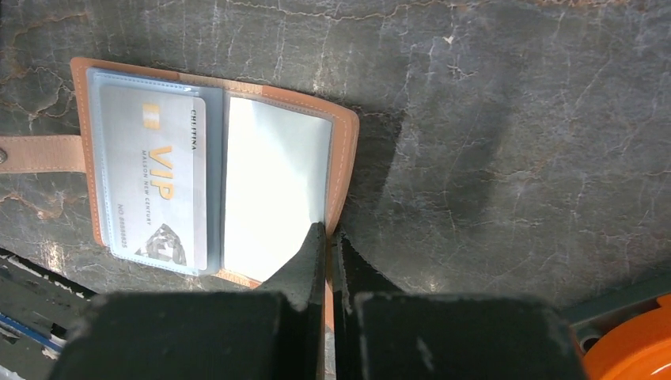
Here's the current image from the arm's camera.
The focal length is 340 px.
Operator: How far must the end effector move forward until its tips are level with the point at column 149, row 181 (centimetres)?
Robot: Roughly 2.8 cm
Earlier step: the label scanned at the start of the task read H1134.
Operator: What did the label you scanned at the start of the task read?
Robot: It read H1134.
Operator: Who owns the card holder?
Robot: I can't tell that from a photo.
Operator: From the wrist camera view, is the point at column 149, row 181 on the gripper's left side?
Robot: Yes
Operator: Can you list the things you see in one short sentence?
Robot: I see an open tan card holder with a VIP card in it, a dark stone-look surface, part of an orange object, a dark object at the left edge, and my black gripper fingers.
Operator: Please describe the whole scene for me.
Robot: An open tan card holder with clear sleeves lies on a dark grey, stone-patterned surface, with a silvery card marked VIP showing. My black gripper fingers reach in from the bottom, close to the holder's edge. Part of a bright orange object shows in the lower right corner, and a dark, worn-looking object is at the lower left.
